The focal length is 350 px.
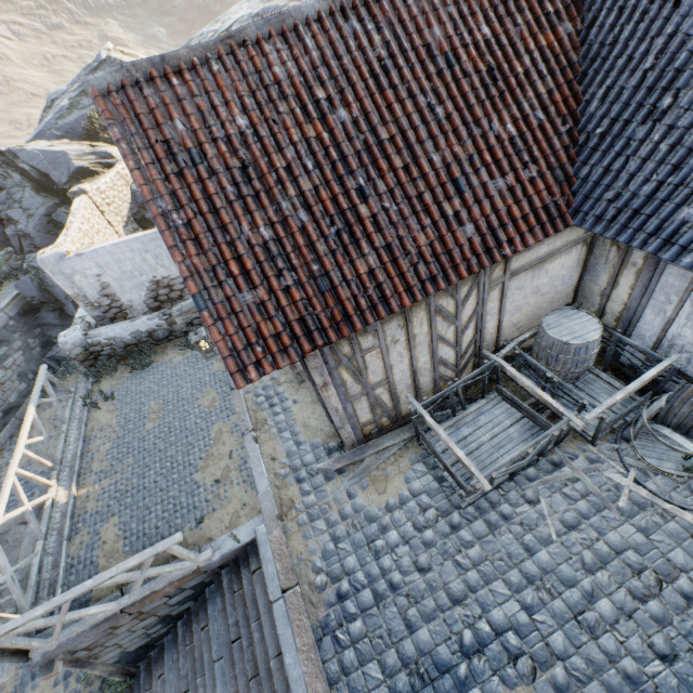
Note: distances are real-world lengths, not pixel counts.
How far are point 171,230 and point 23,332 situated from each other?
1637 cm

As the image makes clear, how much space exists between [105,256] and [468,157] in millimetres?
8925

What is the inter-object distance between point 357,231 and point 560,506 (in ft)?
16.8

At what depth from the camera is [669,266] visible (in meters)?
5.07

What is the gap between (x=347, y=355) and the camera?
16.7 ft

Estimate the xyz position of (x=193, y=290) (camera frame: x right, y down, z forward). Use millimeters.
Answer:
(-1929, -702, 4363)

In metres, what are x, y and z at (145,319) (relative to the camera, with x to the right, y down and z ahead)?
(-5.77, -0.76, 9.96)

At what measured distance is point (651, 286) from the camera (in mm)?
5391

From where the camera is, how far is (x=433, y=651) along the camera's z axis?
4.52 m

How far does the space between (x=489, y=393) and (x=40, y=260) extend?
36.1 feet

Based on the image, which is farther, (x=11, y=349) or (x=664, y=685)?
(x=11, y=349)

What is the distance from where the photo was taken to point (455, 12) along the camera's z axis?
5168 mm

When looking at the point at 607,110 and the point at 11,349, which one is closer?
the point at 607,110

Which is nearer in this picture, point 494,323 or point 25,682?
point 494,323

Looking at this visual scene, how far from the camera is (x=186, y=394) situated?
347 inches

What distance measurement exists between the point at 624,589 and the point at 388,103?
7263 mm

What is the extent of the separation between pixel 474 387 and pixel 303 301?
14.1ft

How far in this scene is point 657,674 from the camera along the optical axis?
3967 mm

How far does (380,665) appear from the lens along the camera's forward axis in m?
4.54

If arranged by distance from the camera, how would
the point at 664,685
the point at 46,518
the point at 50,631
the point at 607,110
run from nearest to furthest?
the point at 664,685 → the point at 607,110 → the point at 50,631 → the point at 46,518

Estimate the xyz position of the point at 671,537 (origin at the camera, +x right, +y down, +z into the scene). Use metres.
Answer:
(4.47, 2.62, 4.76)

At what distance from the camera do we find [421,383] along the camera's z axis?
20.8ft

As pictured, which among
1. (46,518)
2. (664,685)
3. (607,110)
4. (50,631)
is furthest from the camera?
(46,518)
